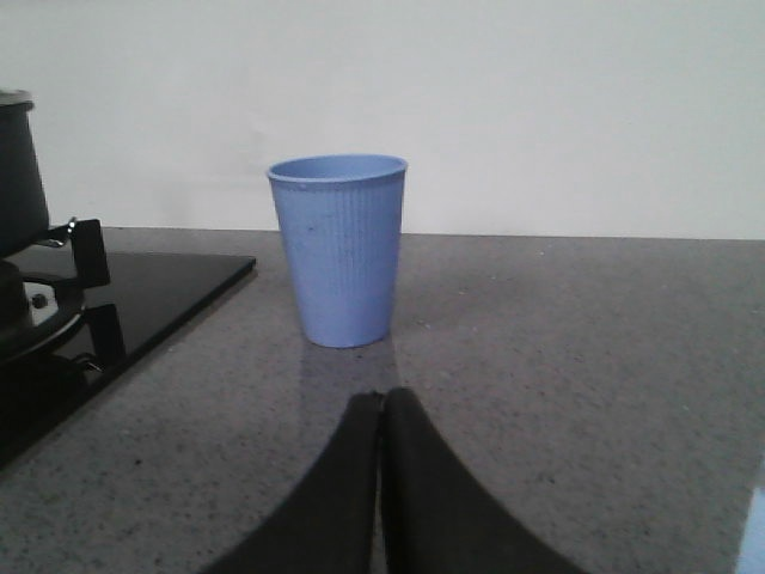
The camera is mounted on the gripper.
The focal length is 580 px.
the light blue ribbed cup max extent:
12 centimetres.
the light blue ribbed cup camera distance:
30 centimetres.
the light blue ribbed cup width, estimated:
7 centimetres.
